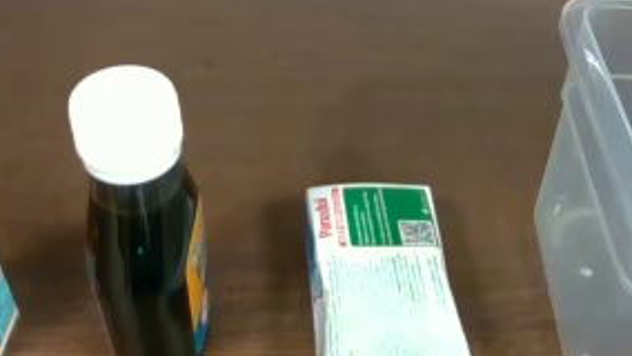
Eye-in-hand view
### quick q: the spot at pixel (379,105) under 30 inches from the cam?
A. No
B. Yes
B. Yes

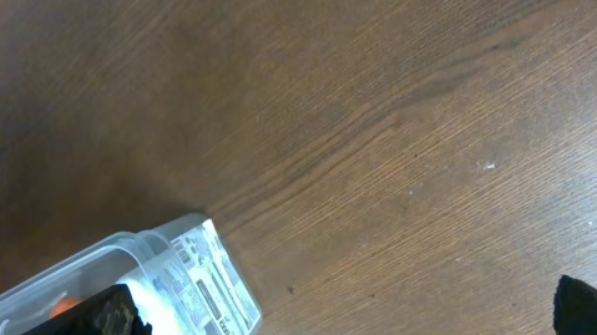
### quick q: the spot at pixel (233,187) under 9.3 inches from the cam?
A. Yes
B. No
B. No

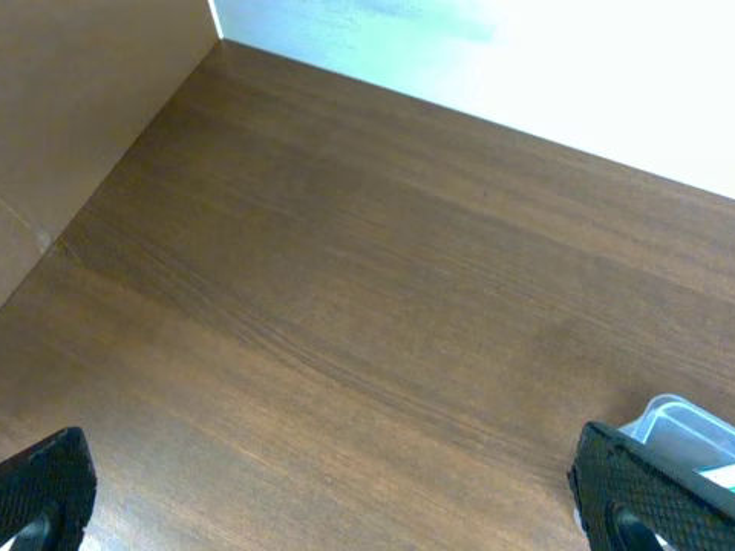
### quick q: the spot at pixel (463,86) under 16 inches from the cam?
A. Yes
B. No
B. No

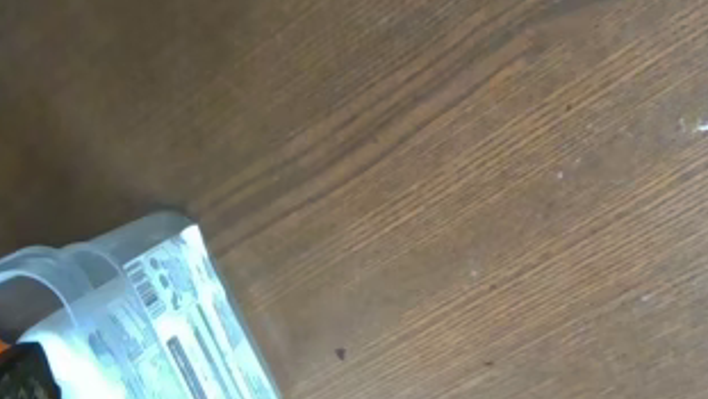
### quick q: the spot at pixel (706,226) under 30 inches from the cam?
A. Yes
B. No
A. Yes

